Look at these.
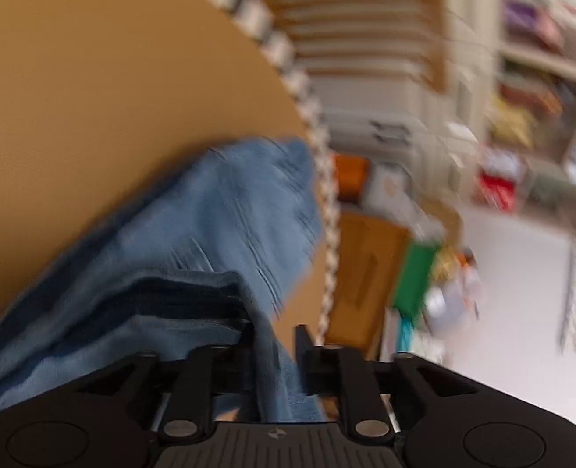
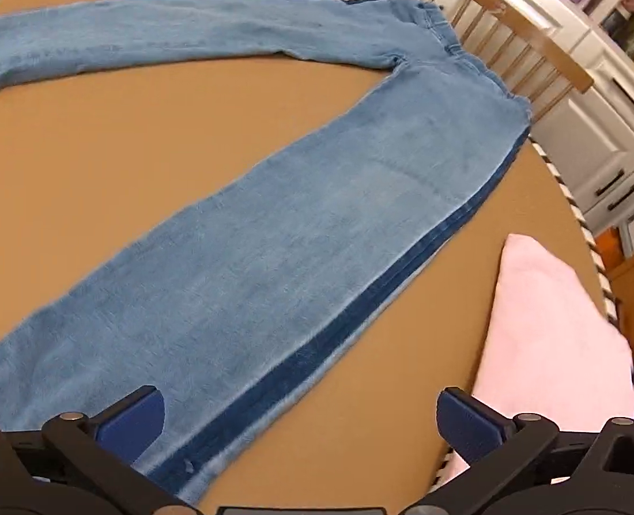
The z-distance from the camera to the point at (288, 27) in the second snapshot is 45.7 centimetres.
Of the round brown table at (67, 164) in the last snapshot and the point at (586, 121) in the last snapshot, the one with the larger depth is the point at (586, 121) in the last snapshot.
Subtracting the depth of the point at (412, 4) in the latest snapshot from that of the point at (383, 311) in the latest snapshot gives -27.7 centimetres.
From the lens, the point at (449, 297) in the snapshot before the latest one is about 104.8 centimetres away.
